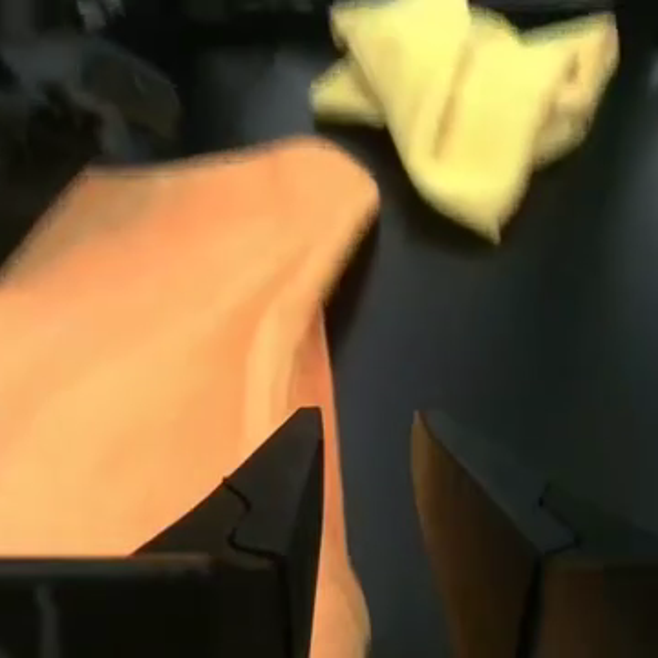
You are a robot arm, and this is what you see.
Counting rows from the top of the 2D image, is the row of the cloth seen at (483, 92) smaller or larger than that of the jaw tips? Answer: smaller
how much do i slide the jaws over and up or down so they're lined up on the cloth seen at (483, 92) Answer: right: 7.3 cm / up: 6.9 cm
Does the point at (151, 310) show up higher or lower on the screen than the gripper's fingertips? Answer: higher
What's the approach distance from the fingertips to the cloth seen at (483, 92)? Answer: roughly 22.4 cm
